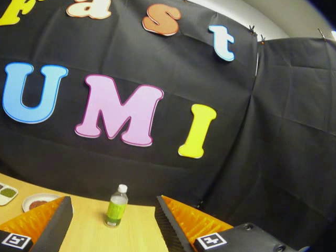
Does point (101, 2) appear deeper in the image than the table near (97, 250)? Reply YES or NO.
YES.
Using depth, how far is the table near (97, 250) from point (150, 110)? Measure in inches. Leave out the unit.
26.5
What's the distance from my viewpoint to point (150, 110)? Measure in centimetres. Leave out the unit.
77.2
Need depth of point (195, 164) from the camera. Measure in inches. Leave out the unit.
35.6
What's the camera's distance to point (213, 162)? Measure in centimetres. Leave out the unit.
95.1
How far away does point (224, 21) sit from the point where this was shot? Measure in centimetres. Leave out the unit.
88.5
